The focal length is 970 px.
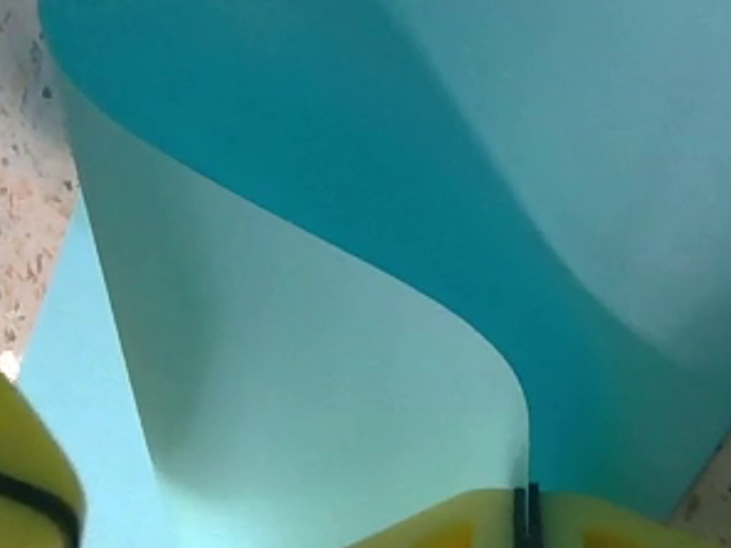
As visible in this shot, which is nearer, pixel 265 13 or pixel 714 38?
pixel 714 38

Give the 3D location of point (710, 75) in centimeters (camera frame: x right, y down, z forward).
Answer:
(3.1, -1.8, 8.3)

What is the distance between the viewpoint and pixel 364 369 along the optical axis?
0.11 meters

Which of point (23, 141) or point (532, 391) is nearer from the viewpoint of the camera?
point (532, 391)

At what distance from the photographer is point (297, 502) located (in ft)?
0.40

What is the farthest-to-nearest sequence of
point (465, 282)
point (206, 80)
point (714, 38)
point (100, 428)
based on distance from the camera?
point (100, 428), point (206, 80), point (465, 282), point (714, 38)

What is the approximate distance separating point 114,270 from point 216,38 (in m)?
0.04

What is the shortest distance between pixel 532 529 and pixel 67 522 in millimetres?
38

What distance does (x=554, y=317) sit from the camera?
0.10 metres

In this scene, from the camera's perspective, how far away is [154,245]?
130 mm

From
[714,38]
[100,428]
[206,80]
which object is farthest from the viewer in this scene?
[100,428]

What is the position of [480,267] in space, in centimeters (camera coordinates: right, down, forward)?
(1.2, -0.1, 10.2)

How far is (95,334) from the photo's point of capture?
0.505 feet

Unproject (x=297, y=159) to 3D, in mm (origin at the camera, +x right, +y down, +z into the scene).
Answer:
(-8, -14, 116)

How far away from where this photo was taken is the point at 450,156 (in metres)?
0.10

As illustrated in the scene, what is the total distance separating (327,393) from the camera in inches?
4.52

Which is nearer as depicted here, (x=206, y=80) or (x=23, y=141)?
(x=206, y=80)

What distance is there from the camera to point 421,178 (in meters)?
0.10

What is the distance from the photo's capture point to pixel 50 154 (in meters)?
0.15

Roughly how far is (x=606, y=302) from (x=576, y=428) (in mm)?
14

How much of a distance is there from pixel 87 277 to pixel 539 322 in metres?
0.08

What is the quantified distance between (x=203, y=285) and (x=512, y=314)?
0.140 feet
